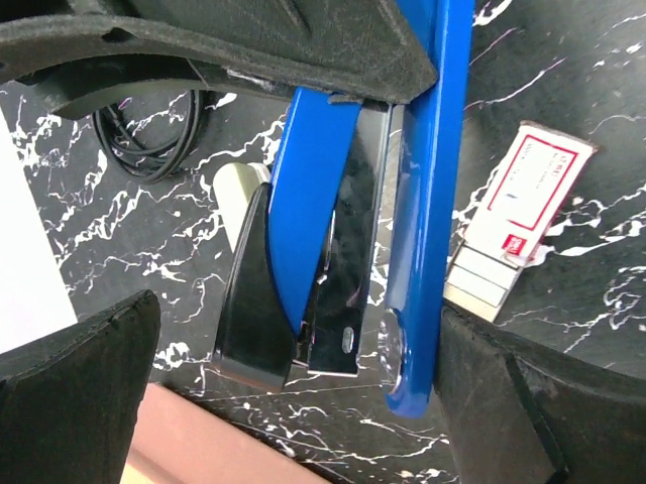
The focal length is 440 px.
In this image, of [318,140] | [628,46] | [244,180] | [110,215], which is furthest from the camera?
[110,215]

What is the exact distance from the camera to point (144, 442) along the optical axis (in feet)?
1.17

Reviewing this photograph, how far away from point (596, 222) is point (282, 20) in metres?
0.20

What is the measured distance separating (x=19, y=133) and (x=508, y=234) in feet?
1.89

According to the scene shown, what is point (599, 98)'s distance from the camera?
22.1 centimetres

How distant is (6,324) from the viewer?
50.0 centimetres

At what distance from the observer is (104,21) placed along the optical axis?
9.3 cm

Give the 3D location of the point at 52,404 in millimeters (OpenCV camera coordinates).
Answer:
(-52, 31, 80)

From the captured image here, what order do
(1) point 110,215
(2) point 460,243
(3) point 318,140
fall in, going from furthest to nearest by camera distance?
(1) point 110,215 → (2) point 460,243 → (3) point 318,140

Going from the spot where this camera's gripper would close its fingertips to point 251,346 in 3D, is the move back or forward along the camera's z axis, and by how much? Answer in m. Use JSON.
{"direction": "back", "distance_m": 0.022}

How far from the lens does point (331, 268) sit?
0.435 ft

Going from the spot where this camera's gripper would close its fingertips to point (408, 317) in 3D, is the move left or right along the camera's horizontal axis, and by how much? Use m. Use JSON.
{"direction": "right", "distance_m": 0.036}

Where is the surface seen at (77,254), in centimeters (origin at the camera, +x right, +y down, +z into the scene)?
(-29.7, 1.5, 50.7)

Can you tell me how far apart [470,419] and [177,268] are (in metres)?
0.35

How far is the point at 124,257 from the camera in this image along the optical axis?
45.5 cm

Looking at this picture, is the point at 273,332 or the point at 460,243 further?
the point at 460,243

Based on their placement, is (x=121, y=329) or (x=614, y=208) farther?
(x=614, y=208)

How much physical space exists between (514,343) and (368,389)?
0.24 metres

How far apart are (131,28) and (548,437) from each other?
0.12 meters

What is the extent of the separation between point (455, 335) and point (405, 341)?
0.01 m

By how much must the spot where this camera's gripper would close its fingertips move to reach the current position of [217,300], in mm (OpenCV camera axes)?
(-84, 34, 243)

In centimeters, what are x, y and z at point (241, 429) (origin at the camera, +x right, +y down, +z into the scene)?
(-7.8, 17.8, 40.9)

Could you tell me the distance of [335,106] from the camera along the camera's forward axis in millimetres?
122

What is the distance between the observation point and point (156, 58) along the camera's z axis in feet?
0.46

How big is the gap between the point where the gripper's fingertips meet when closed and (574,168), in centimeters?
15.5

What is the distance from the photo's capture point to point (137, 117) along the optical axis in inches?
15.75

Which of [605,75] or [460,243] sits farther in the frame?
[460,243]
